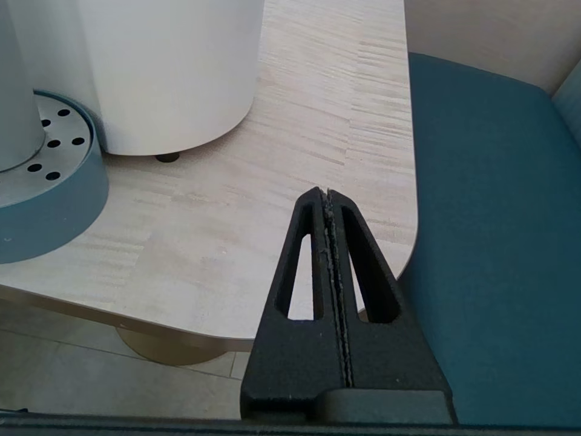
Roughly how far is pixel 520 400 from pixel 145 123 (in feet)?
1.83

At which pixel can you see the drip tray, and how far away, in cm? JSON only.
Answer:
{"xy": [19, 205], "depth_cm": 20.4}

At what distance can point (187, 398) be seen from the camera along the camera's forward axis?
87.2 cm

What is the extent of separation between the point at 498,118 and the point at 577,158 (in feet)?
0.63

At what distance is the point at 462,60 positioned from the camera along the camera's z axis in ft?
3.81

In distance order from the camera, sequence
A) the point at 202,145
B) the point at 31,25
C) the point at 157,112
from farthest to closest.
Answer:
the point at 202,145, the point at 157,112, the point at 31,25

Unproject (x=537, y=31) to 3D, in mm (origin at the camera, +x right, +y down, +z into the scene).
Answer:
(680, -513, 1069)

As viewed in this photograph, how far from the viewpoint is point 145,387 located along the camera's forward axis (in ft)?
2.88

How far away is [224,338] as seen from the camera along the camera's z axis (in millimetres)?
217

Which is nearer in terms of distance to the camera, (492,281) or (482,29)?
(492,281)

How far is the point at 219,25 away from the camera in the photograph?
0.833 feet

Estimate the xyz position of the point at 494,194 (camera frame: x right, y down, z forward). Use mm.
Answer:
(401, -47, 766)

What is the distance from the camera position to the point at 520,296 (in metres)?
0.62

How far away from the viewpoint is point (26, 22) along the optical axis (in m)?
0.22

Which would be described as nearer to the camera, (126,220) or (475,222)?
(126,220)

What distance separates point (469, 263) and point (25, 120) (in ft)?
2.07

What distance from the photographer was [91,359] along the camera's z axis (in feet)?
2.97

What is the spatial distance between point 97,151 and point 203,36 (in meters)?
0.10
